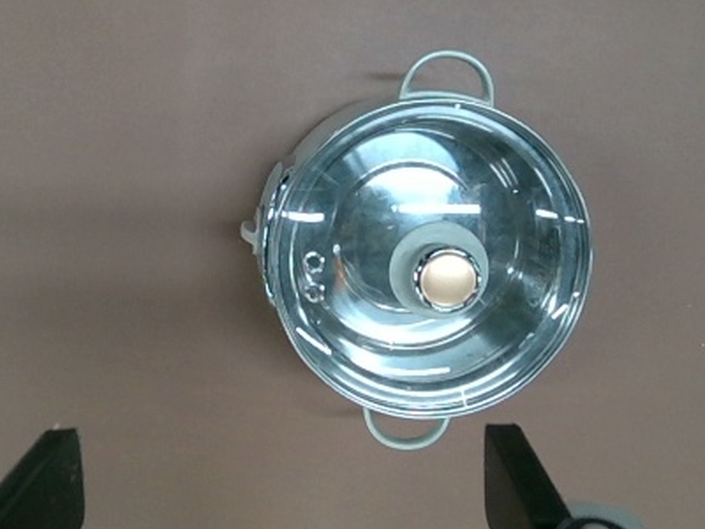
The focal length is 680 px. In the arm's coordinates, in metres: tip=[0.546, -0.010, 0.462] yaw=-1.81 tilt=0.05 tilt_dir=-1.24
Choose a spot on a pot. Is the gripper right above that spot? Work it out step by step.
Pot: pixel (420, 231)
Where the gripper would land: (291, 227)
Error right in the picture ≈ 0.089 m
Error up in the picture ≈ 0.001 m
Picture right, in the arm's axes = (cos(yaw), sin(yaw)) = (cos(-1.81), sin(-1.81)) = (-0.237, -0.972)
Picture up, in the arm's axes = (-sin(yaw), cos(yaw)) = (0.972, -0.237)
Move = error right × picture right + error up × picture up = 0.089 × (-0.237, -0.972) + 0.001 × (0.972, -0.237) = (-0.020, -0.087) m
Goal = tip + move = (0.546, -0.010) + (-0.020, -0.087) = (0.526, -0.097) m
Length of the move = √((-0.020)² + (-0.087)²) = 0.089 m
Lined up (within 0.02 m)? 0.089 ≥ 0.02, so no
